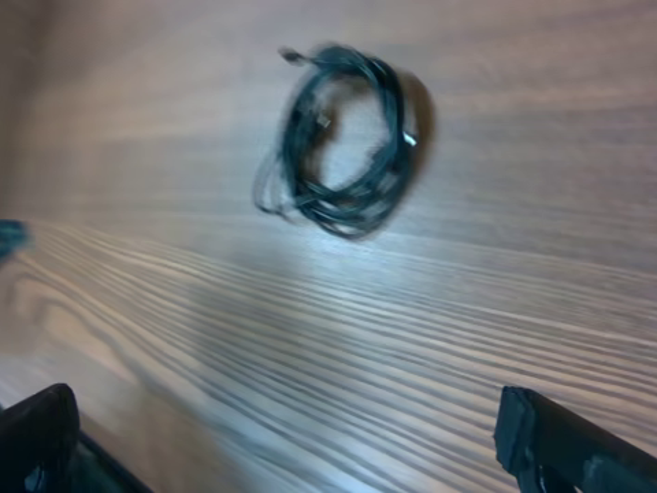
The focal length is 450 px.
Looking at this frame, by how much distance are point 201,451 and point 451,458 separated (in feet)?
0.730

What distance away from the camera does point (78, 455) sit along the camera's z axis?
1.504 feet

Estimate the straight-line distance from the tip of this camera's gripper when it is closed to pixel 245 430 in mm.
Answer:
290

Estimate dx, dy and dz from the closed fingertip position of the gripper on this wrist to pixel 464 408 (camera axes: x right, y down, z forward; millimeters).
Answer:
(86, 59, 169)

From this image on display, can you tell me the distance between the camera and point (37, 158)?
70.6 cm

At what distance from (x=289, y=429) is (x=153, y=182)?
0.311m

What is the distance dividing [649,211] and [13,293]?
81.7cm

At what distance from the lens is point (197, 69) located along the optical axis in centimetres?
47.2

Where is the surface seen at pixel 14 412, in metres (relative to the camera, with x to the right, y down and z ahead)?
(-0.054, 0.028, 0.071)

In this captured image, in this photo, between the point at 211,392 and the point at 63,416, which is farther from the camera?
the point at 211,392

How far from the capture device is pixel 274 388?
345mm

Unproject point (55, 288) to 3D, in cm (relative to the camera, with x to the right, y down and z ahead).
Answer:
(-38.3, 5.9, 59.1)

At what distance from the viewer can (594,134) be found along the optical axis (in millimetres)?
248

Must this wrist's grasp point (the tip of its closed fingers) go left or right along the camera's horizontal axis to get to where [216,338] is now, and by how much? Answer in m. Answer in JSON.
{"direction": "left", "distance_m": 0.092}

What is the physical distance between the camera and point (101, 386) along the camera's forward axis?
0.486m

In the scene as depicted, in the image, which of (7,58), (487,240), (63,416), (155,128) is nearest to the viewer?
(63,416)

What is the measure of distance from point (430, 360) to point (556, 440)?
0.204m

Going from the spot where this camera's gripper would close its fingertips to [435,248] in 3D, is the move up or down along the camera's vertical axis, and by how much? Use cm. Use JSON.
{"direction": "up", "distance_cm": 3.3}

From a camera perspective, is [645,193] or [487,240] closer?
[645,193]

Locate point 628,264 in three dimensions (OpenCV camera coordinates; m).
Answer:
(0.148, 0.009, 0.231)

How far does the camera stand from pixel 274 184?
37.9 centimetres

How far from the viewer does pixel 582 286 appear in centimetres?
24.0

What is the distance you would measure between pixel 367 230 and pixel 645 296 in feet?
0.527

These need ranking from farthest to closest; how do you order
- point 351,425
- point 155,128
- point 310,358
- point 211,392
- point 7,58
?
point 7,58
point 155,128
point 211,392
point 310,358
point 351,425

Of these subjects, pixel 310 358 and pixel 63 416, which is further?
pixel 310 358

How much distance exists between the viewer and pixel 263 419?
1.135 feet

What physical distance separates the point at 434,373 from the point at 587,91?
0.597ft
